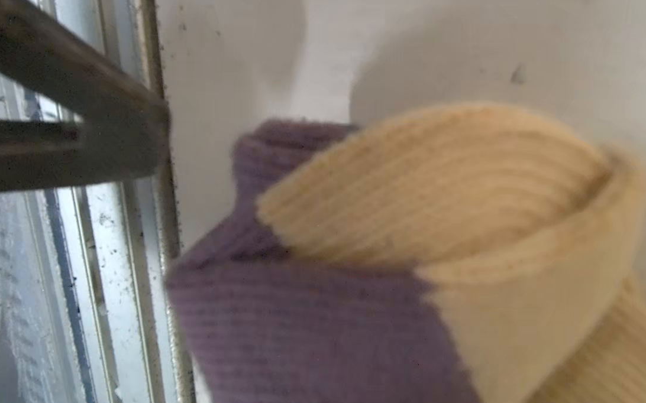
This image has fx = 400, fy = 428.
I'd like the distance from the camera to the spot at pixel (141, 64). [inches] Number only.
4.9

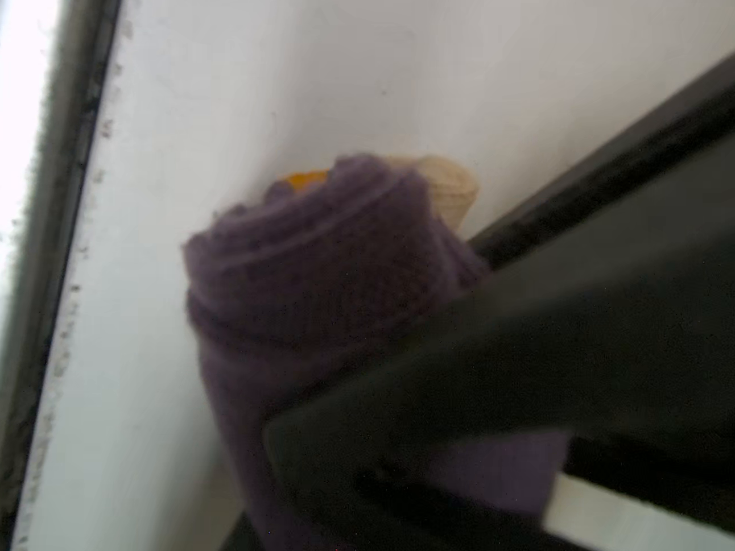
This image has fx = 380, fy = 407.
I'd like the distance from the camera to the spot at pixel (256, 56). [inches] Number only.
2.8

